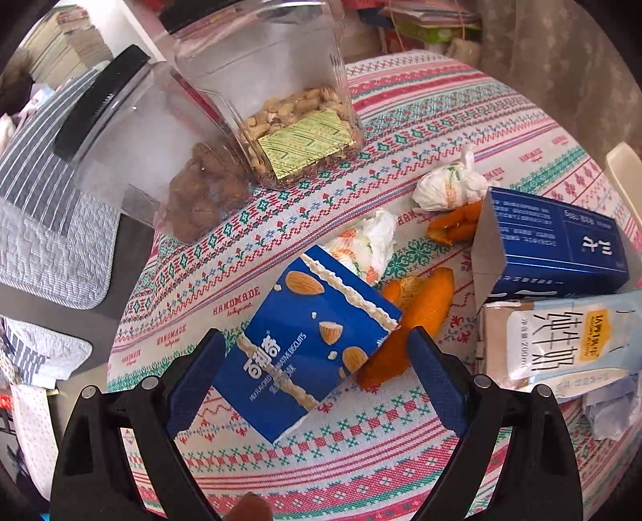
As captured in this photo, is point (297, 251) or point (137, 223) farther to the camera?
point (137, 223)

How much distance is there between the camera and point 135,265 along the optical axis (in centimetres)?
39.6

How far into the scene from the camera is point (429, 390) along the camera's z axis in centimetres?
8.2

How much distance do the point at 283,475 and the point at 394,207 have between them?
190mm

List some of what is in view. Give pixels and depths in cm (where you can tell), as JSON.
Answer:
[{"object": "pale milk carton", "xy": [562, 344]}, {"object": "dark blue carton", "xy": [557, 248]}, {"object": "blue almond biscuit wrapper", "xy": [311, 344], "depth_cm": 10.6}]

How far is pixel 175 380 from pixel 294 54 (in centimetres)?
16.9

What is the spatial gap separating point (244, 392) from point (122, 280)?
1.273ft

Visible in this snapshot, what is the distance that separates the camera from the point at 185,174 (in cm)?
14.6

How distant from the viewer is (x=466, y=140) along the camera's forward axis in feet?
0.53

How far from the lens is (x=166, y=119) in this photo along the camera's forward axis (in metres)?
0.11

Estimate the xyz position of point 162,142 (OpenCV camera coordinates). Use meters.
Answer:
(-0.095, -0.075, 0.117)

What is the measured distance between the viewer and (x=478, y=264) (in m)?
0.12

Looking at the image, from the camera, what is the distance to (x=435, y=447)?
98 millimetres

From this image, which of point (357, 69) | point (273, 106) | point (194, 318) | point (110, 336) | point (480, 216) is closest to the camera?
point (480, 216)

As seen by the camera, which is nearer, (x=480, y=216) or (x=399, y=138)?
(x=480, y=216)

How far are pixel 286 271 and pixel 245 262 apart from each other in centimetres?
6.9

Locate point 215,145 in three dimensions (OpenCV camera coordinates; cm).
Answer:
(-7.1, -8.4, 14.9)

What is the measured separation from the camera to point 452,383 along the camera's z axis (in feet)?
0.22
